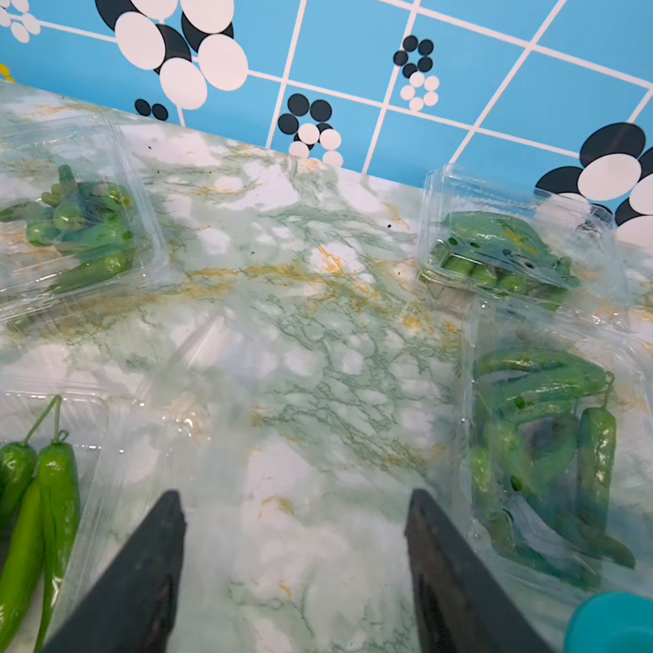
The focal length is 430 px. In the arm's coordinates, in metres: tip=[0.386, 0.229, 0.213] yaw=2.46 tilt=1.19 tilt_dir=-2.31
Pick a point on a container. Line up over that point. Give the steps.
Container: at (51, 220)
Going straight down, the gripper lands at: (235, 612)
Gap right in the image ≈ -0.158 m
Gap up in the image ≈ 0.213 m
Image right, in the arm's axes = (cos(yaw), sin(yaw)) = (cos(2.46), sin(2.46)) = (-0.777, 0.630)
Image up, in the arm's axes = (-sin(yaw), cos(yaw)) = (-0.630, -0.777)
Move = gap right * image right + gap up * image up = -0.158 * (-0.777, 0.630) + 0.213 * (-0.630, -0.777) = (-0.011, -0.265) m
Goal = tip + move = (0.386, 0.229) + (-0.011, -0.265) = (0.375, -0.036) m
Length of the move = sqrt((-0.011)^2 + (-0.265)^2) = 0.265 m
Lined up to begin with (within 0.02 m)? 0.265 >= 0.02, so no
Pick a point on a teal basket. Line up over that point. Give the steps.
Teal basket: at (620, 628)
Going straight down, the gripper lands at: (235, 612)
Gap right in the image ≈ 0.151 m
Gap up in the image ≈ -0.011 m
Image right, in the arm's axes = (cos(yaw), sin(yaw)) = (cos(2.46), sin(2.46)) = (-0.777, 0.630)
Image up, in the arm's axes = (-sin(yaw), cos(yaw)) = (-0.630, -0.777)
Move = gap right * image right + gap up * image up = 0.151 * (-0.777, 0.630) + (-0.011) * (-0.630, -0.777) = (-0.110, 0.104) m
Goal = tip + move = (0.386, 0.229) + (-0.110, 0.104) = (0.276, 0.333) m
Length of the move = sqrt((-0.110)^2 + 0.104^2) = 0.151 m
Lined up to begin with (within 0.02 m)? 0.151 >= 0.02, so no
